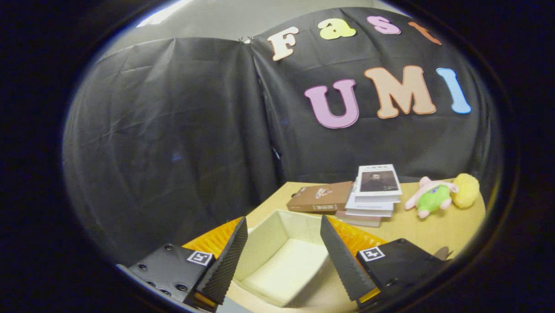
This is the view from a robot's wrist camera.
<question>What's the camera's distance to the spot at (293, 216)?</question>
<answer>About 359 mm.</answer>
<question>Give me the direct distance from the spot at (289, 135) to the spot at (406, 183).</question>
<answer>About 818 mm.</answer>
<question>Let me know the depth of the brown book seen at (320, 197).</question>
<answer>About 566 mm.</answer>
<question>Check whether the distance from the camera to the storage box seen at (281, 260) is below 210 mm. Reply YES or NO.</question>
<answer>NO.</answer>
